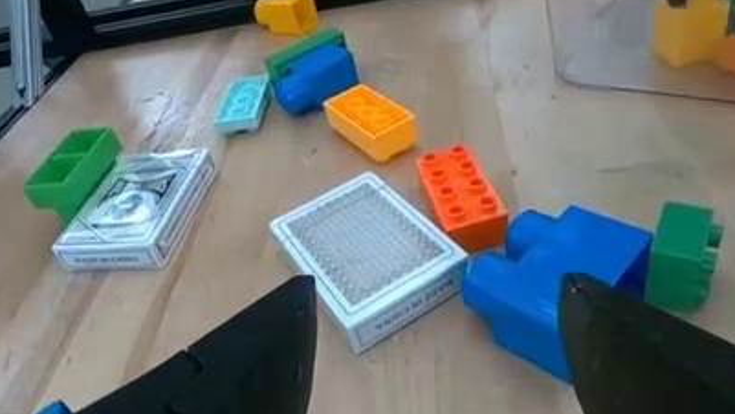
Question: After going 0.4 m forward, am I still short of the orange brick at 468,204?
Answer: No.

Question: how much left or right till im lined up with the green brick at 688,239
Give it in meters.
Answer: 0.114 to the right

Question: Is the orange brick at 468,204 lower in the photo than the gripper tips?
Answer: No.

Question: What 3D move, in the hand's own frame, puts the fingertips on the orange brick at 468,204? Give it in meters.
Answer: 0.034 to the right, then 0.052 down, then 0.180 forward

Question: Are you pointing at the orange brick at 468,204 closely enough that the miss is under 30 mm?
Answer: No.

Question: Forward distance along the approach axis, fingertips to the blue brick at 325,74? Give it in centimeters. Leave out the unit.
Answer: 33.3

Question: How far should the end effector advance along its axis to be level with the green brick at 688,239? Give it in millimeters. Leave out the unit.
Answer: 119

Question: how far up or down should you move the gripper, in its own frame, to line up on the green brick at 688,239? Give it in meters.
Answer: 0.044 down

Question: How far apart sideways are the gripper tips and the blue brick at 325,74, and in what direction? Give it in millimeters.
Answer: 50 to the left

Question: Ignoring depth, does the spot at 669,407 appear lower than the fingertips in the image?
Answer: Yes.

